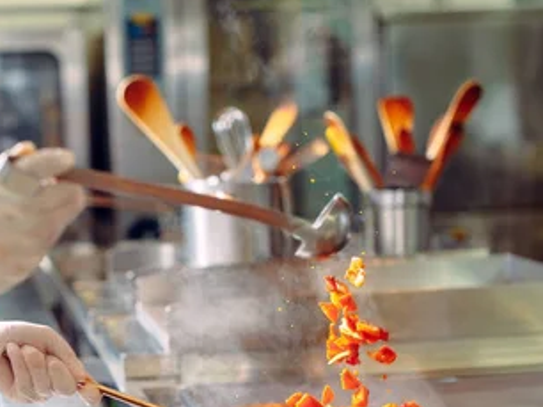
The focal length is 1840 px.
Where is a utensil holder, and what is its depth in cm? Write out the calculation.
Location: (235, 230)
Edges: (183, 240), (291, 207)
Span in pixels = sqrt((291 - 183)^2 + (240 - 207)^2) = 113 px
Real span: about 17.4 cm
Depth = focal length * real span / span in pixels = 1840 * 17.4 / 113 = 283.3 cm
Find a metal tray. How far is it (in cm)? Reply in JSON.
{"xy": [391, 301], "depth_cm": 250.2}
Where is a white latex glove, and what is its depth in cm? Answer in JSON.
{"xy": [0, 228], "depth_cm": 159.6}
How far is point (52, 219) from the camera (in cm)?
161.7
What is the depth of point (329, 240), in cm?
209.4
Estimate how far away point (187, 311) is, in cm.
244.5
